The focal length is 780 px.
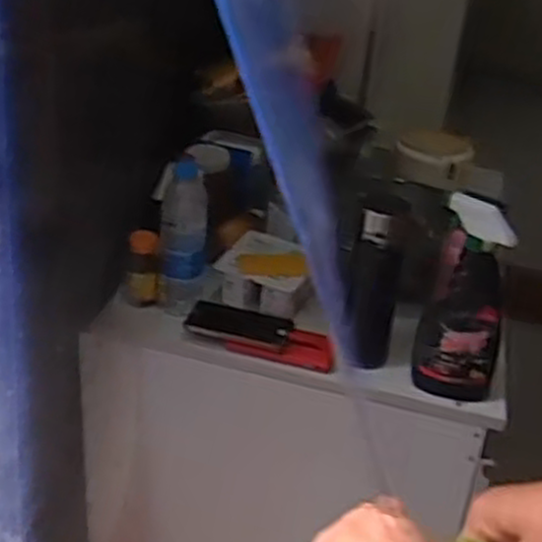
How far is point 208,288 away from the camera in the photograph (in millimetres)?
1116

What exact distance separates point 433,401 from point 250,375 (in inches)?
9.29

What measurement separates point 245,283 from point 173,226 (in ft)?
0.427

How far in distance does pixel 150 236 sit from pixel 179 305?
10.9 cm

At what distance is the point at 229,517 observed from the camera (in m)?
1.207

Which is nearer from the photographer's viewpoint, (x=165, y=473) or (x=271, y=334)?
(x=271, y=334)

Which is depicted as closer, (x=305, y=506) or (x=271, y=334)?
(x=271, y=334)

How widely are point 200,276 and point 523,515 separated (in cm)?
66.2

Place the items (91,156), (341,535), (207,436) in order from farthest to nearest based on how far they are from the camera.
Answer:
(91,156)
(207,436)
(341,535)

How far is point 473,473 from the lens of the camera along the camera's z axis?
103.8 centimetres

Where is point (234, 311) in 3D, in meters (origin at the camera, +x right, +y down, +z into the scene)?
(-0.052, 0.055, 1.084)

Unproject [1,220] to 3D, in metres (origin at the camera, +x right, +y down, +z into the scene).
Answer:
(-0.284, -0.053, 0.804)

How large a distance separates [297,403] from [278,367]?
2.61 inches

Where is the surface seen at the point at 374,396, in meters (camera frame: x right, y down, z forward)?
(0.130, 0.157, 1.017)

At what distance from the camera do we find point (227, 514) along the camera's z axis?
47.48 inches

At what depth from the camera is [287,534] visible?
3.941 ft

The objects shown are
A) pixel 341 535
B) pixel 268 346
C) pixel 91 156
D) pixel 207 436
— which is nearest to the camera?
pixel 341 535

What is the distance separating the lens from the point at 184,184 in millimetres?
1033

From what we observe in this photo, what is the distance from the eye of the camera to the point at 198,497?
3.933 ft

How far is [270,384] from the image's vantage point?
1.061 m

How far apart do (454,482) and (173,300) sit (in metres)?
0.443

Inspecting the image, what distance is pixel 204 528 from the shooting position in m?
1.223

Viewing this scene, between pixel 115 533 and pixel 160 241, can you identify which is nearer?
pixel 160 241
